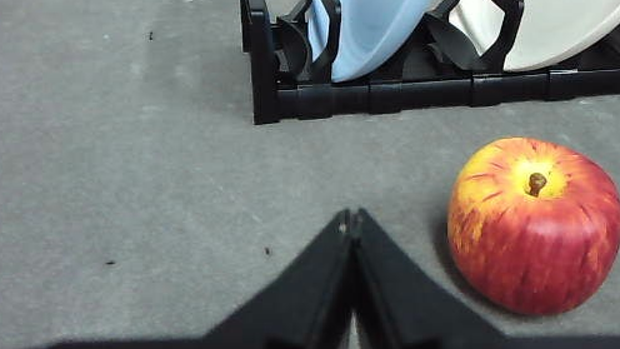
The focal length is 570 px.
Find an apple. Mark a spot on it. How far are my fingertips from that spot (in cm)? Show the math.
Where the fingertips would meet: at (351, 228), depth: about 13.3 cm
Apple: at (536, 227), depth: about 22.6 cm
Forward = object depth - fingertip depth = 22.6 - 13.3 = 9.3 cm
Right of the fingertips: about 7.3 cm
Down from the fingertips: about 1.8 cm
Total distance = sqrt(forward^2 + right^2 + down^2) = sqrt(9.3^2 + 7.3^2 + 1.8^2) = 12.0 cm
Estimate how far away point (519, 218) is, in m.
0.229
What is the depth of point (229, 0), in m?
0.540
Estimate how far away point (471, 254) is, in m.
0.244
